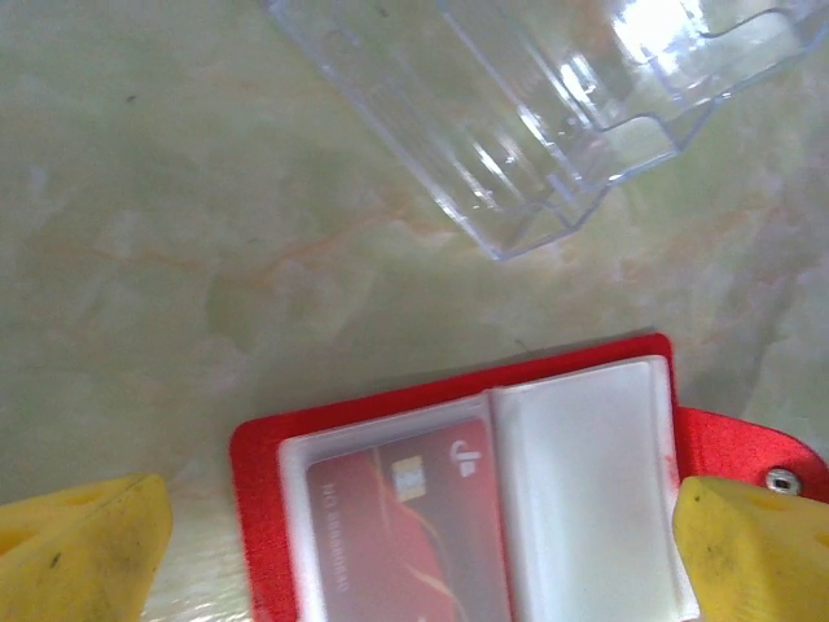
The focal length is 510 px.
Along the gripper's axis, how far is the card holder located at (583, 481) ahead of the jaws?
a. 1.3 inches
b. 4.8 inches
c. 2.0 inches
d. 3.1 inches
c
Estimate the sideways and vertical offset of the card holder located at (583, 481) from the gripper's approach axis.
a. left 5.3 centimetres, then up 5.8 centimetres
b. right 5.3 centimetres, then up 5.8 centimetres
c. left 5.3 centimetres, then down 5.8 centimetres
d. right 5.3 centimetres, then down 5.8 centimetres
d
